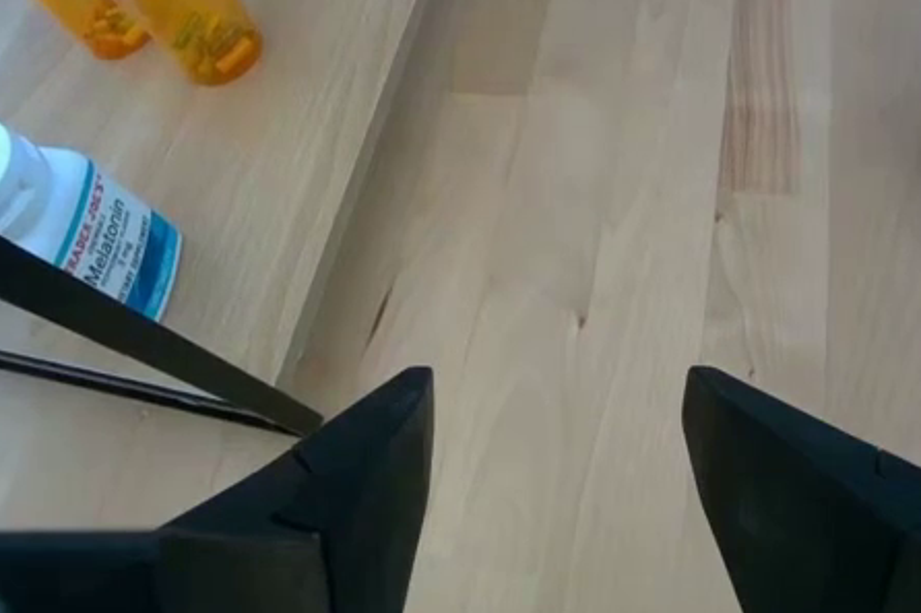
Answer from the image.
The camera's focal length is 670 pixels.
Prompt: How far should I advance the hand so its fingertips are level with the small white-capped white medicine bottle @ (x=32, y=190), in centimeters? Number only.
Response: 10.0

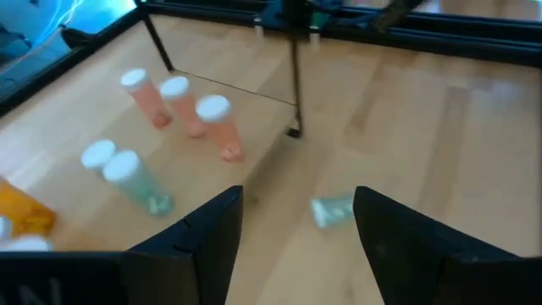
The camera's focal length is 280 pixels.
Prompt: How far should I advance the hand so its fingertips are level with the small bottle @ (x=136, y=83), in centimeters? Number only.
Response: 17.3

